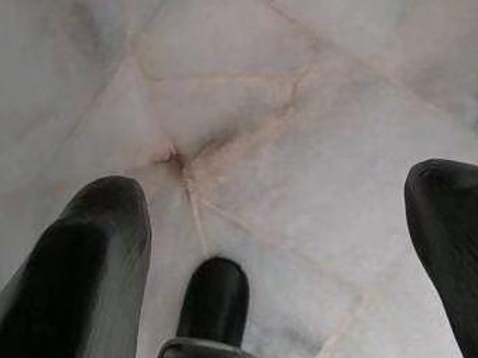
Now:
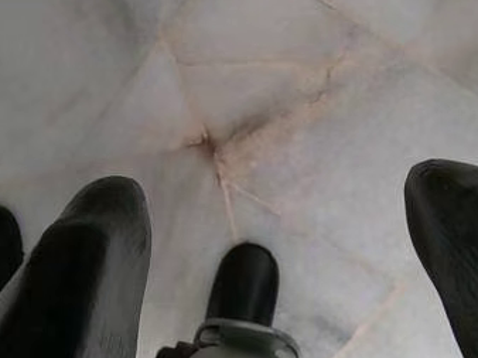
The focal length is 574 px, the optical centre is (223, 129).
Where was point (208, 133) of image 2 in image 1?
[176, 149]
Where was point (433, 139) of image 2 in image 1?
[397, 151]
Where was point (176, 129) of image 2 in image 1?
[144, 145]
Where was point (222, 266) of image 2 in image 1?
[192, 282]
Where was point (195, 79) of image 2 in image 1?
[163, 95]
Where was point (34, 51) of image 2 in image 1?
[0, 69]
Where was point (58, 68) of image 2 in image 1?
[24, 86]
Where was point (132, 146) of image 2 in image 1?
[100, 163]
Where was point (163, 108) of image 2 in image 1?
[131, 124]
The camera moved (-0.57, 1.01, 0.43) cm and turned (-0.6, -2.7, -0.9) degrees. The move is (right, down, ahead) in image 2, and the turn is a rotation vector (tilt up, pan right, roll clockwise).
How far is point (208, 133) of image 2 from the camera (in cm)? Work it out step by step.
Same point in image 1: (176, 149)
Lens distortion: small
Without the rotation = (176, 149) rotated by (0.6, 2.7, 0.9) degrees = (203, 142)
Shift in y = 142 − 133 = 9 px, too small to triangulate
Estimated depth ≈ 65.4 cm
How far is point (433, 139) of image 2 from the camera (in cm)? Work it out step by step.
Same point in image 1: (397, 151)
Lens distortion: small
Without the rotation = (397, 151) rotated by (0.6, 2.7, 0.9) degrees = (427, 148)
Shift in y = 148 − 139 = 9 px, too small to triangulate
Estimated depth ≈ 63.7 cm
